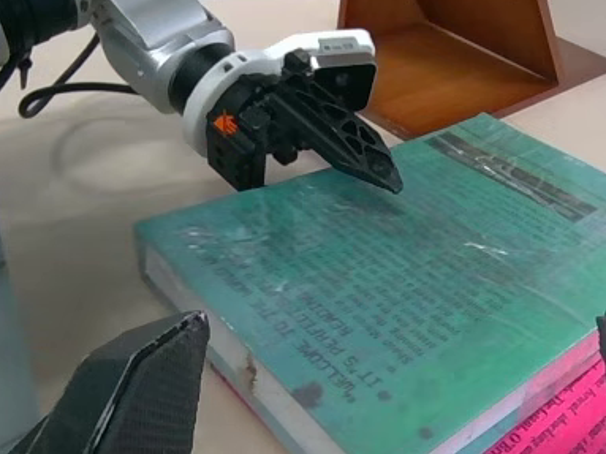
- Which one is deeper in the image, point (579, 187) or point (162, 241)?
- Point (579, 187).
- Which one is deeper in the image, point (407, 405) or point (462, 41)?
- Point (462, 41).
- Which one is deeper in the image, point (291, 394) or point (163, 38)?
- Point (163, 38).
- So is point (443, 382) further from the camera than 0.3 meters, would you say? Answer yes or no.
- No.
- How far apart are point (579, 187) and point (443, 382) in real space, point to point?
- 0.169 meters.
